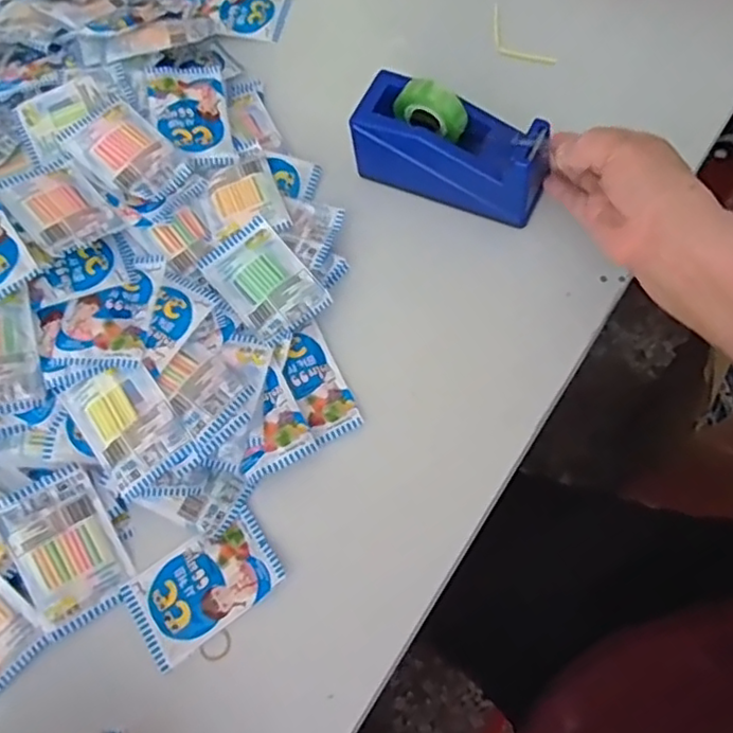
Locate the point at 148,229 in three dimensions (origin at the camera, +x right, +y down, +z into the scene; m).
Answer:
(-0.175, -0.110, 0.510)

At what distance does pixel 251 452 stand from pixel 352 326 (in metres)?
0.124

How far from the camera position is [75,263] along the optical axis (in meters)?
0.490

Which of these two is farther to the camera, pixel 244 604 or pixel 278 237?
pixel 278 237

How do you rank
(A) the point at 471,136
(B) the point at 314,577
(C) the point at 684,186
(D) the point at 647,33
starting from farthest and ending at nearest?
(D) the point at 647,33 → (A) the point at 471,136 → (B) the point at 314,577 → (C) the point at 684,186

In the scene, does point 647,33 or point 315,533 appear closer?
point 315,533

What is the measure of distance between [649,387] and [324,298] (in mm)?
823

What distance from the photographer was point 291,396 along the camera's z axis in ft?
1.516

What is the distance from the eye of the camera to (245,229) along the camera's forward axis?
0.512 m

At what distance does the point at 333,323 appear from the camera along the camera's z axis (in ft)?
1.612

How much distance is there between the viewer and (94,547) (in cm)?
44.0

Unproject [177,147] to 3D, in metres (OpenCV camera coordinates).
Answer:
(-0.158, -0.183, 0.530)

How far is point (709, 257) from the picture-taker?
0.377 metres

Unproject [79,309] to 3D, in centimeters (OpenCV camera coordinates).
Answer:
(-21.4, -4.2, 47.2)

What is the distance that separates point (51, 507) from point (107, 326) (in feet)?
0.436

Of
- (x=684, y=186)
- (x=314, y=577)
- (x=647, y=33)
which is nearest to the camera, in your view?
(x=684, y=186)

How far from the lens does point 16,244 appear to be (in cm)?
47.1

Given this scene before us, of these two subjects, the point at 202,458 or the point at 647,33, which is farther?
the point at 647,33

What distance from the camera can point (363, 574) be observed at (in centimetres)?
44.1

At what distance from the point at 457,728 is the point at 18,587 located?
75.3 cm

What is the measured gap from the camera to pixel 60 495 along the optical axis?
0.444 meters

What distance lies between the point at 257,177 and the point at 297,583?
326mm

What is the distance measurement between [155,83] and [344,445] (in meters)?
0.359
